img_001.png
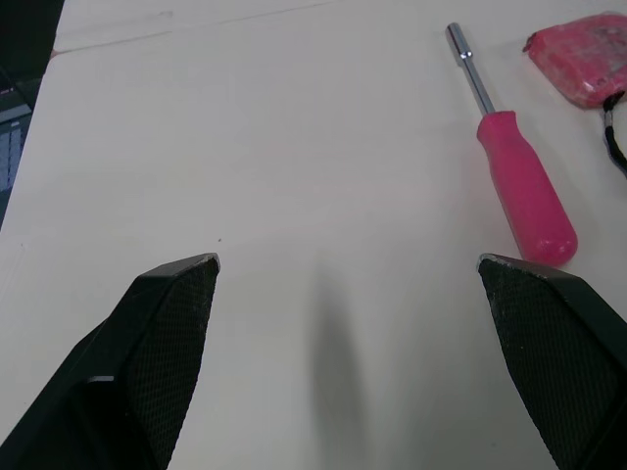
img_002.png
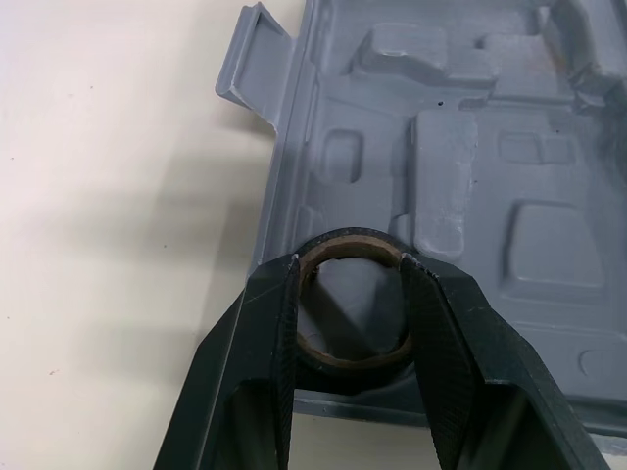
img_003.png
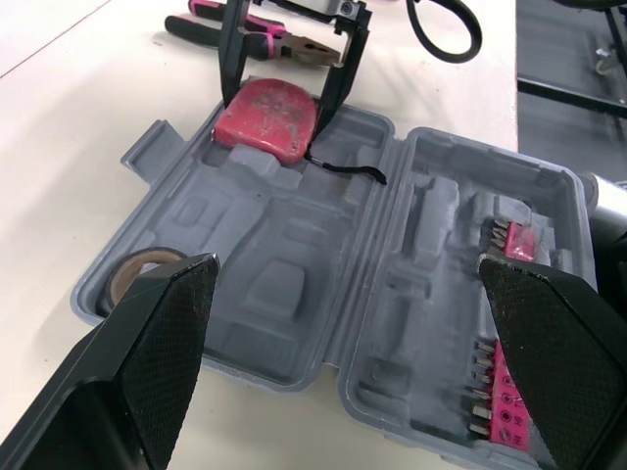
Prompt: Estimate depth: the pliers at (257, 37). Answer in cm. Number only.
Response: 32.3

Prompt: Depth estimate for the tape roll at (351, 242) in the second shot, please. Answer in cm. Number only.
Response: 11.1

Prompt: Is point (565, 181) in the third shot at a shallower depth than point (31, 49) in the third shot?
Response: yes

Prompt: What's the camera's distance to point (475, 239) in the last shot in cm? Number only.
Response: 23.2

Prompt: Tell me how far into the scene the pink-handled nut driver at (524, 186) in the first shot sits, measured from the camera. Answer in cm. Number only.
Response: 17.4

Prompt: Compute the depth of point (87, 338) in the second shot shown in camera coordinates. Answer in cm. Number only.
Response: 11.6

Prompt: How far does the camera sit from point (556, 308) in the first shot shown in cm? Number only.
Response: 6.8

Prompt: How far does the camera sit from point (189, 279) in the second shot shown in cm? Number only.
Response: 12.3

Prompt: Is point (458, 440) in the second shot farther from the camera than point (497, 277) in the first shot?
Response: no

